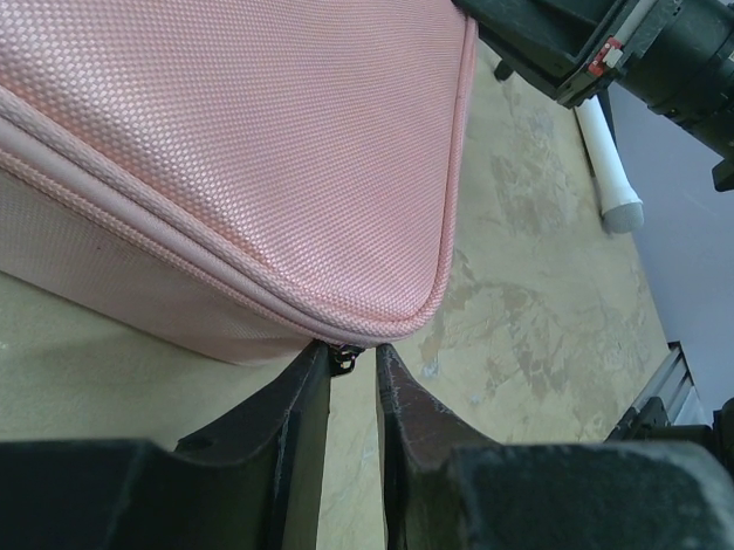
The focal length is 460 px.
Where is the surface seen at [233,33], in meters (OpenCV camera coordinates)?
(-0.035, -0.063, 0.119)

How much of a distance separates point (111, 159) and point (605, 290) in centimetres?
57.1

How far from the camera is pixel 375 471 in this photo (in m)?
0.237

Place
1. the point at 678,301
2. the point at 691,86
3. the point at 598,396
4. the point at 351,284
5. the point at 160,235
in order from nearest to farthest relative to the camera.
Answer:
the point at 160,235, the point at 351,284, the point at 691,86, the point at 598,396, the point at 678,301

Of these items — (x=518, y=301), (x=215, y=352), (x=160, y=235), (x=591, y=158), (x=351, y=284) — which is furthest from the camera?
(x=591, y=158)

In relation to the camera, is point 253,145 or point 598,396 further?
point 598,396

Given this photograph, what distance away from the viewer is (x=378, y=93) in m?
0.158

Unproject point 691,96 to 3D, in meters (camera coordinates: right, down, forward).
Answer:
(0.178, -0.098, 0.244)

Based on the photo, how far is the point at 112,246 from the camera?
0.113m

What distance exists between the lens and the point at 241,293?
113mm

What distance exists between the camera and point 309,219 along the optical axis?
0.123m

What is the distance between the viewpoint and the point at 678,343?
697 mm

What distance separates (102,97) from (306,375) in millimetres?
75

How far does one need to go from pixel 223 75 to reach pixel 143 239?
0.046 metres

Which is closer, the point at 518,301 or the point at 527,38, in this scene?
the point at 527,38

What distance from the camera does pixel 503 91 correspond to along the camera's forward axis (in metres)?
0.487

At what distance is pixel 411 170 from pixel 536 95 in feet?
1.568

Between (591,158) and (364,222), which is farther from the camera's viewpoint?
(591,158)

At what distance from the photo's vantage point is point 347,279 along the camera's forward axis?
0.412 feet

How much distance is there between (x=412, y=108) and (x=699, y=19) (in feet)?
0.573

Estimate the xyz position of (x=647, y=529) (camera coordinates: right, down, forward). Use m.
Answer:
(0.018, 0.017, 0.029)

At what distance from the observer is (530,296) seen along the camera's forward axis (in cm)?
41.0

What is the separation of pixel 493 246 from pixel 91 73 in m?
0.335
